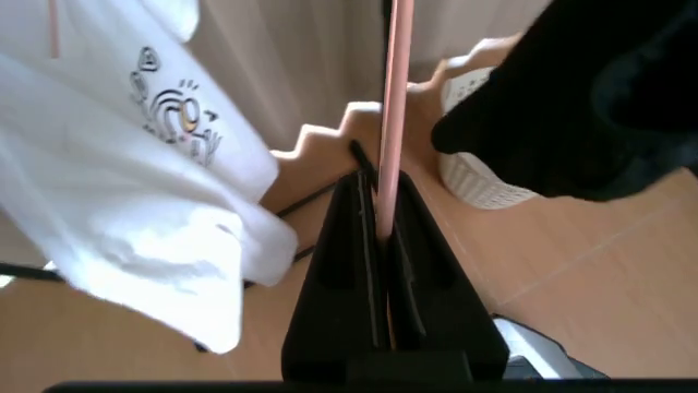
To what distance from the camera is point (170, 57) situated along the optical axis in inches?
19.95

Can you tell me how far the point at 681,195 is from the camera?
119.8 cm

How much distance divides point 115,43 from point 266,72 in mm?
498

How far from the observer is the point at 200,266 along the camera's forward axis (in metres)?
0.34

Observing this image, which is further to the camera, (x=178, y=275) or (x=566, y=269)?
(x=566, y=269)

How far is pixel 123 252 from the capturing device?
10.24 inches

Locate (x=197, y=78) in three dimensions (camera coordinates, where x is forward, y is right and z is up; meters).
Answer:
(0.573, -0.238, 0.191)

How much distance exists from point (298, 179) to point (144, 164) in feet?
3.16

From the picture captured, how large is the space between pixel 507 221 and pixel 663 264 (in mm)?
494

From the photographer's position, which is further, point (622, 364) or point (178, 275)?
point (622, 364)

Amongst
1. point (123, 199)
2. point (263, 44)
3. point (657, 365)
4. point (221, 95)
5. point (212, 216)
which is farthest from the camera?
point (657, 365)

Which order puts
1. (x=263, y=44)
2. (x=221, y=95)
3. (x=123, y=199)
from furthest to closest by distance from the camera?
(x=263, y=44) → (x=221, y=95) → (x=123, y=199)

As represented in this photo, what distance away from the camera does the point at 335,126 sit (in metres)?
1.32

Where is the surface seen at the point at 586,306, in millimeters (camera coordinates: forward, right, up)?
(1096, 745, -339)

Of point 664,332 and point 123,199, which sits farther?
point 664,332

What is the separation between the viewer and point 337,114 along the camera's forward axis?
1.27m

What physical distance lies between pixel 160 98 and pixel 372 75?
80.5cm

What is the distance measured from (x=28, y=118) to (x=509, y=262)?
121.2 cm

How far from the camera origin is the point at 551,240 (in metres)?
1.17

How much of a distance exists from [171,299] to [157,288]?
0.079 ft

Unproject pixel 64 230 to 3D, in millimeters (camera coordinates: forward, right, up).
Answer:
(222, -176, -21)

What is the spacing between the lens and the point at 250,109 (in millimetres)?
936

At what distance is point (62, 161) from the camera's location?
23.0cm
